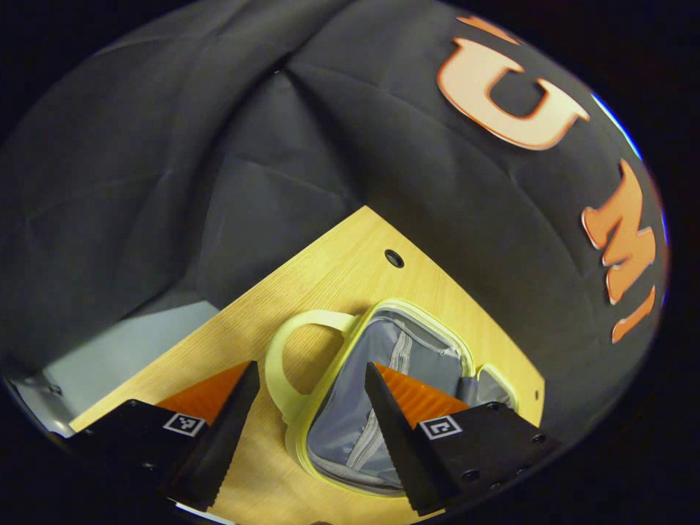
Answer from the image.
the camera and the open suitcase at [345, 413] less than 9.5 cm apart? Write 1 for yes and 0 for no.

0

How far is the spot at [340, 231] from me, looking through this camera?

44.7 cm

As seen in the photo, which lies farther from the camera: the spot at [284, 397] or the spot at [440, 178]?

the spot at [440, 178]

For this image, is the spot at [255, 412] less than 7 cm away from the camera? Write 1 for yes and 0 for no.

0

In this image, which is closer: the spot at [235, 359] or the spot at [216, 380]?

the spot at [216, 380]

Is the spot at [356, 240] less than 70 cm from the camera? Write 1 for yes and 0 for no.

1

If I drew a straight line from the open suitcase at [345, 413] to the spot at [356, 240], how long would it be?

35.3 cm

